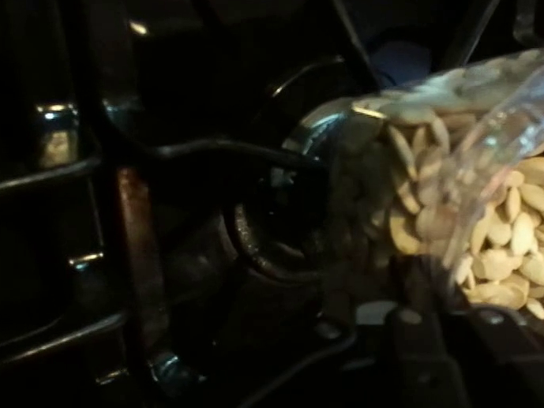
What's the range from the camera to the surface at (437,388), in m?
0.092 m.

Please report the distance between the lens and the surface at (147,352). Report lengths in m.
0.218 m.

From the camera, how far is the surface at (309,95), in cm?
25.2 cm.

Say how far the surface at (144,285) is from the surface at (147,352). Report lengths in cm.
2.8 cm.

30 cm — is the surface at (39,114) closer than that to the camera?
Yes.

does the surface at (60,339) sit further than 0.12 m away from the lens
Yes.

